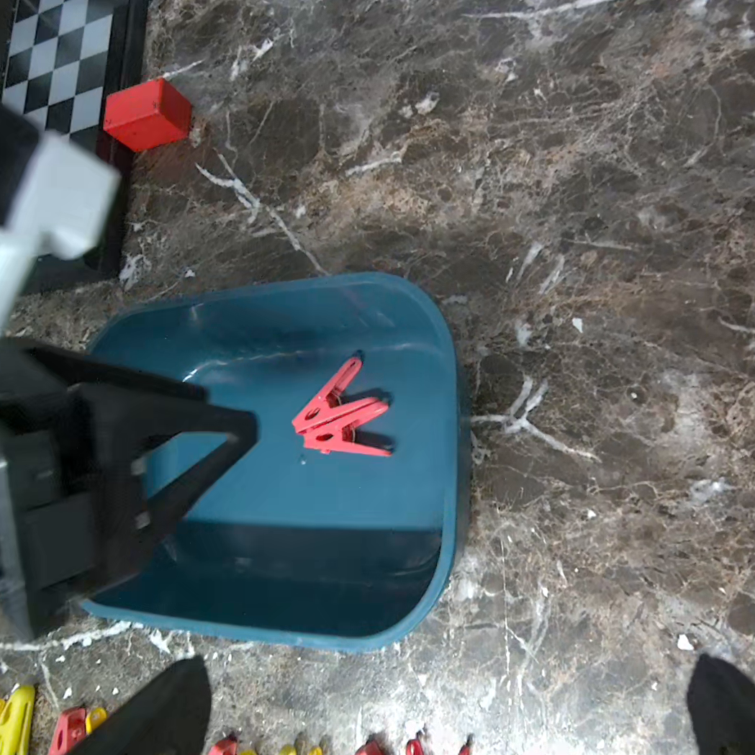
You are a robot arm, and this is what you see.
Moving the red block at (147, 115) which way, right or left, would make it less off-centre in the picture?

right

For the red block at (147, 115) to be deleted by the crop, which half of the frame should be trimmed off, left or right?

left

